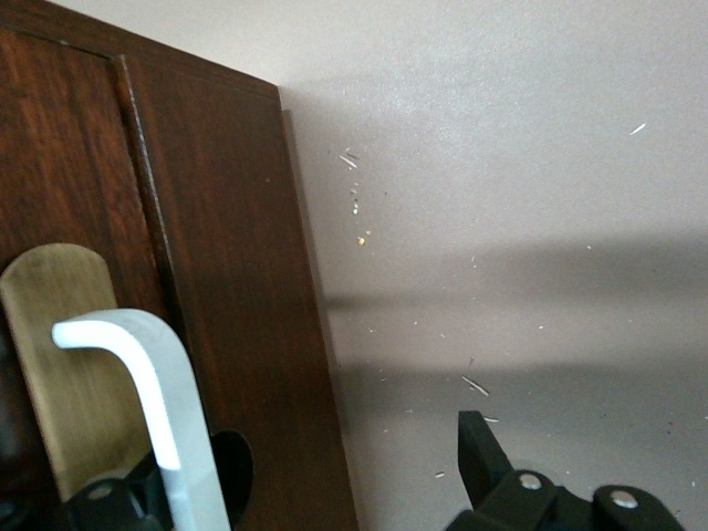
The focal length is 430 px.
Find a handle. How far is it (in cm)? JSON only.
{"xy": [155, 377], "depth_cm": 10.9}
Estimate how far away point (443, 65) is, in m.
0.21
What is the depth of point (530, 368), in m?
0.23
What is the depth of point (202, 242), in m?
0.17
